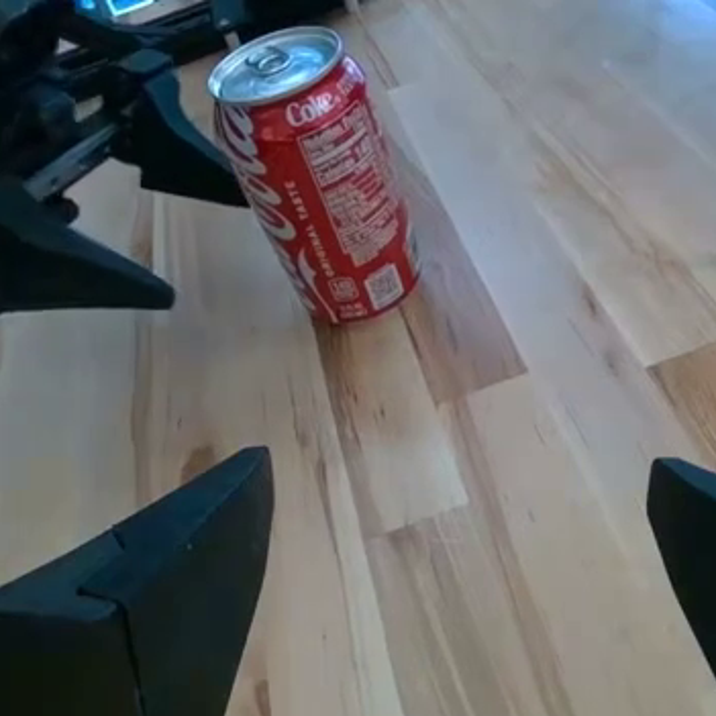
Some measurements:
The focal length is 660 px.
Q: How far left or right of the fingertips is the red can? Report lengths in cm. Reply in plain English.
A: To line the gripper up with the red can, it needs to move 5.3 cm left.
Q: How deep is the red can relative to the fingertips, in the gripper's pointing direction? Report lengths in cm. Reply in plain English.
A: The along-axis distance from the fingertips to the red can works out to 16.9 cm.
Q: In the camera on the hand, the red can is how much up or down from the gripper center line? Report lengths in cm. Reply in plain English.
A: In the eye-in-hand camera, the up/down gap between the gripper's aim and the red can is 5.2 cm up.
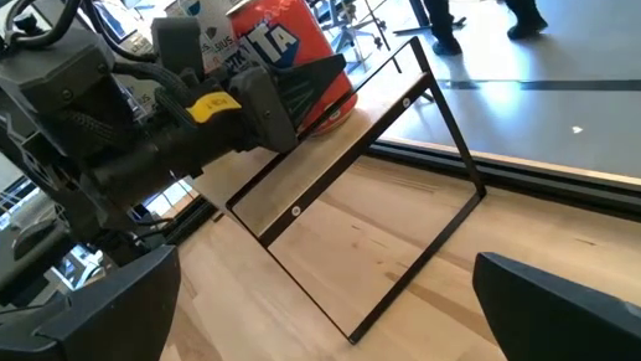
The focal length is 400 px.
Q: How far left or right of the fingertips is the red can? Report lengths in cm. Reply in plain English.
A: To line the gripper up with the red can, it needs to move 3.0 cm left.
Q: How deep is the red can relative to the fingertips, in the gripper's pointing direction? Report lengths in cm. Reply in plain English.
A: The along-axis distance from the fingertips to the red can works out to 23.4 cm.
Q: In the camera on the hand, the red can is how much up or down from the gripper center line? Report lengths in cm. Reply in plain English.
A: In the eye-in-hand camera, the up/down gap between the gripper's aim and the red can is 7.4 cm up.
